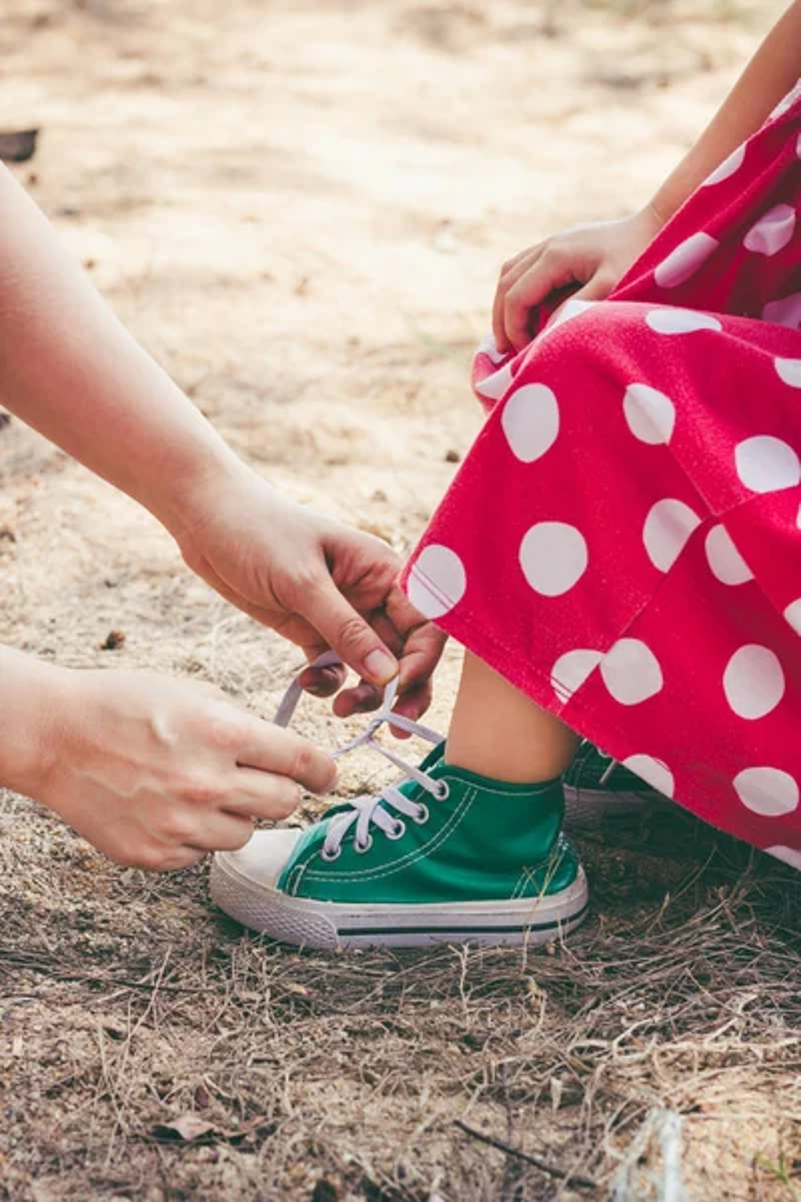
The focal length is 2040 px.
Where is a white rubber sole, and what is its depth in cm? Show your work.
Pixel: (395, 918)
Edges: (219, 906), (579, 922)
Span in the image = √((579 - 219)² + (922 - 906)²) = 360 px
Actual span ≈ 18.3 cm
Depth = focal length · actual span / span in the image = 2040 · 18.3 / 360 = 103.7 cm
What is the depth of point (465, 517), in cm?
97.8
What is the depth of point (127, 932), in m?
1.034
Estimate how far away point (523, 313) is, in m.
1.113
